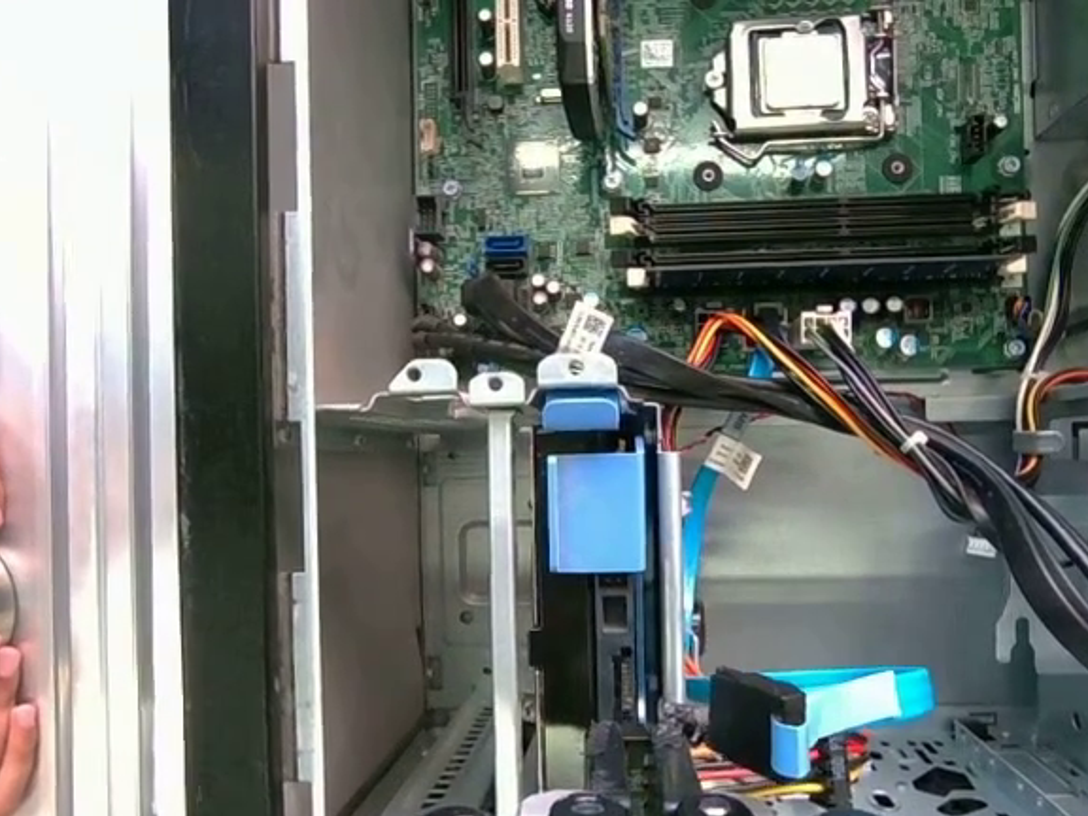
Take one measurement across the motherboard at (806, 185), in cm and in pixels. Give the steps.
Physical span ≈ 24.4 cm
Opposite edges: (416, 185), (1026, 185)
Span in pixels = 1026 − 416 = 610 px
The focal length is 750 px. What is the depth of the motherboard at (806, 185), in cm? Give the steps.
Depth = focal length × physical span ÷ span in pixels = 750 × 24.4 ÷ 610 = 30.0 cm
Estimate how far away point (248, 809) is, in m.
0.15
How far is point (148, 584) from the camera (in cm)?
33.6
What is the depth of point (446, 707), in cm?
31.8
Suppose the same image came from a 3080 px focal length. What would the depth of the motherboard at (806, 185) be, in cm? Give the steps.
Depth = focal length × physical span ÷ span in pixels = 3080 × 24.4 ÷ 610 = 123.2 cm
